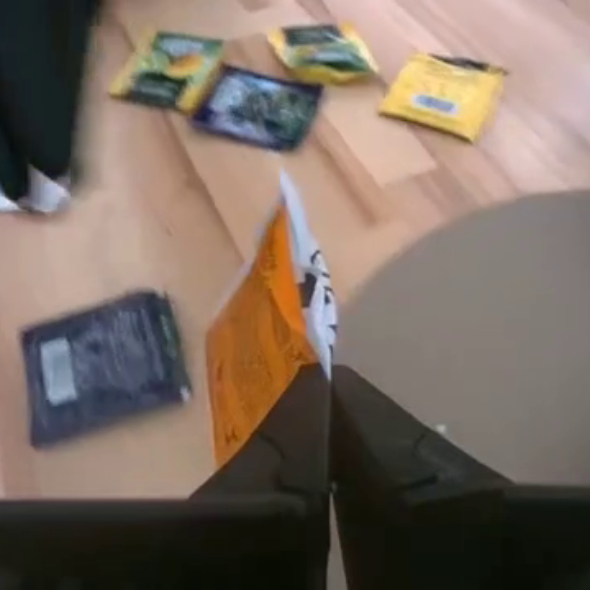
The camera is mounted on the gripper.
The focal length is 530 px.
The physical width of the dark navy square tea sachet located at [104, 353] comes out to 7.3 cm.
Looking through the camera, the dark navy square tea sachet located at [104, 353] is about 25.4 cm away.
